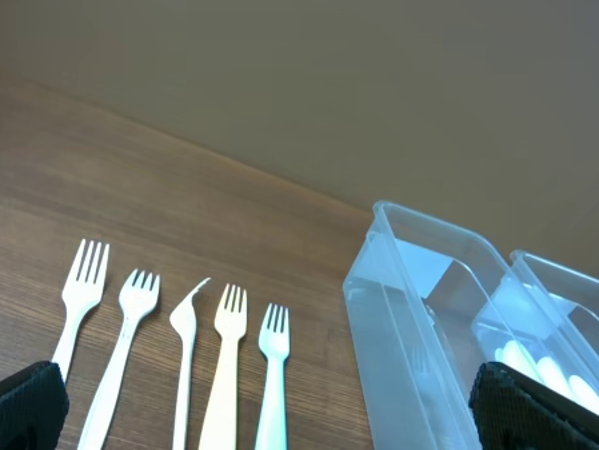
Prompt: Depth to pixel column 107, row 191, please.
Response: Approximately 43.1 centimeters

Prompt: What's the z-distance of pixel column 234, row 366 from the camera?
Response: Approximately 31.1 centimeters

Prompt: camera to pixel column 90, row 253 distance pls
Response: Approximately 34.6 centimeters

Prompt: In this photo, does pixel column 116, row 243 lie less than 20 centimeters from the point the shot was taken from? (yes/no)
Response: No

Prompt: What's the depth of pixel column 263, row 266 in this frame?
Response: Approximately 43.4 centimeters

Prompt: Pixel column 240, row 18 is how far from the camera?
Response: Approximately 52.9 centimeters

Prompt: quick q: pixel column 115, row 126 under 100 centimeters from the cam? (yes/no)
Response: Yes

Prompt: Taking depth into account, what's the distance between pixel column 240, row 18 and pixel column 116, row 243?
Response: Approximately 32.4 centimeters

